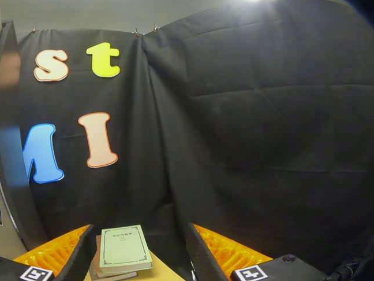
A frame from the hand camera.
farther item, the point at 42,178 vs the point at 228,48: the point at 228,48
the point at 1,206 distance from lens: 20.2 cm
depth of the point at 262,261: 8.6 cm
the point at 43,201 distance from lens: 57.2 cm
the point at 64,92 depth estimate: 69.7 cm
distance from the point at 262,261 to the point at 42,178: 82.8 cm
camera range to the point at 201,217: 81.0 cm
